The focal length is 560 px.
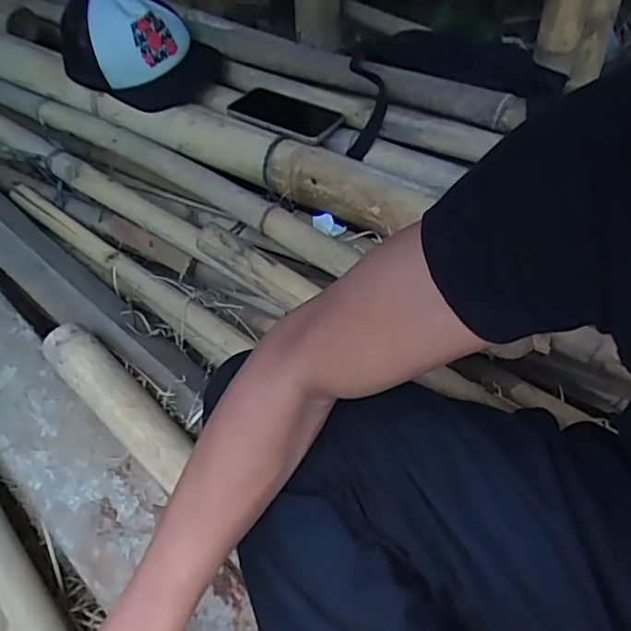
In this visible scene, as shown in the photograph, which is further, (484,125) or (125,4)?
(125,4)

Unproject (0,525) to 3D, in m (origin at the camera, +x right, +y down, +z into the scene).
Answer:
(-0.320, 0.213, 0.573)

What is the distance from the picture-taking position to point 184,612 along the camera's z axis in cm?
37.3

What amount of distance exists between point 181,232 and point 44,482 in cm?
35.2

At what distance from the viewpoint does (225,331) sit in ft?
2.30

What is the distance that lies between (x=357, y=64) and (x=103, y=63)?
43.0 centimetres

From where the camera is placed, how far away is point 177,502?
0.38 meters

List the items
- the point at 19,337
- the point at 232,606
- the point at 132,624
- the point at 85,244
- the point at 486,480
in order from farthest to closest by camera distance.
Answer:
the point at 85,244 → the point at 19,337 → the point at 232,606 → the point at 486,480 → the point at 132,624

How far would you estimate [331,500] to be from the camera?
43.1 cm

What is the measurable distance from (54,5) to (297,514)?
1058 millimetres

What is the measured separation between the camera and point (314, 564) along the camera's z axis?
408mm

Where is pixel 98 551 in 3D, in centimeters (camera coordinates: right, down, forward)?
(-21.6, 23.4, 56.1)

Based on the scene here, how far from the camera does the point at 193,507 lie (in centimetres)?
37.4

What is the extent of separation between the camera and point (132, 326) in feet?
2.21

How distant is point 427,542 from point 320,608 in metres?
0.09

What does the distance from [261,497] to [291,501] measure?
0.159 ft

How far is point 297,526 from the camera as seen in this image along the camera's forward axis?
0.41 metres

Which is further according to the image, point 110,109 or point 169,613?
point 110,109

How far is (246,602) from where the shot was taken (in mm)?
514

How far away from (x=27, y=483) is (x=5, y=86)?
72.8 centimetres

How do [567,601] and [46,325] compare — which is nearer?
[567,601]

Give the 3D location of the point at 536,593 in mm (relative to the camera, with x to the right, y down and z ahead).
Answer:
(156, 196, 398)

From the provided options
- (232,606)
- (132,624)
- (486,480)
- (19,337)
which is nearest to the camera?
(132,624)
